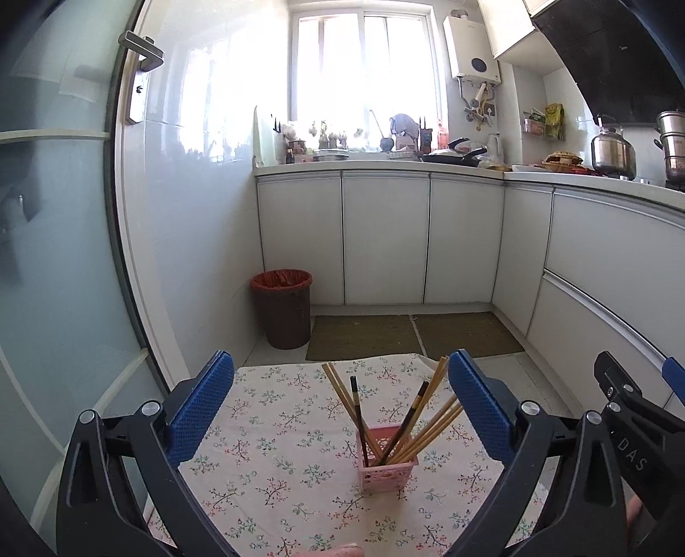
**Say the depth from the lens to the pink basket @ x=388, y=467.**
0.269 metres

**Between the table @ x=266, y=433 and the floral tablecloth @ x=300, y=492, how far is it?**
0.147 metres

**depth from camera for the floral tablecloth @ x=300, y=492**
0.310 metres

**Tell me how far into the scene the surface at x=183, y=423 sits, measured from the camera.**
0.064 metres

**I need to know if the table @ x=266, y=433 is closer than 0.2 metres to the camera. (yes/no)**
no

